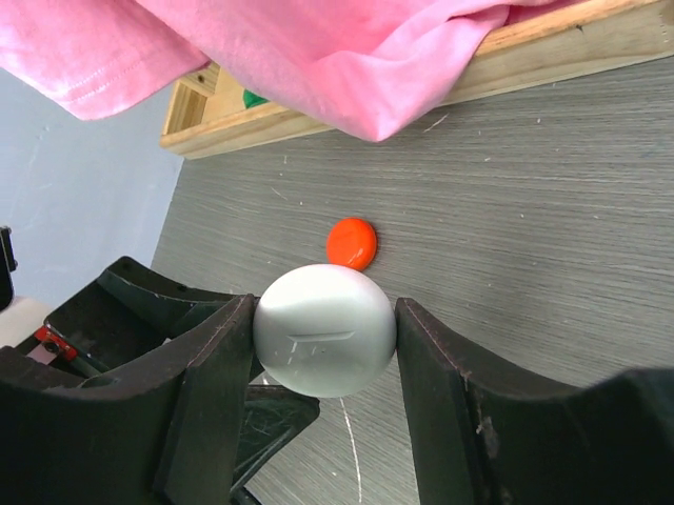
Between the spot at x=167, y=273 and the spot at x=560, y=389, the one lying at greater depth is the spot at x=167, y=273.
Between the spot at x=443, y=248 and the spot at x=171, y=193, the one lying at greater depth is the spot at x=171, y=193.
Between the spot at x=660, y=179 and the spot at x=501, y=202, the one lying at greater depth is the spot at x=501, y=202.
From the lens, the spot at x=119, y=184 is about 61.8 centimetres away.
The distance from the spot at x=560, y=389 to the spot at x=501, y=202 is 25.2 centimetres.
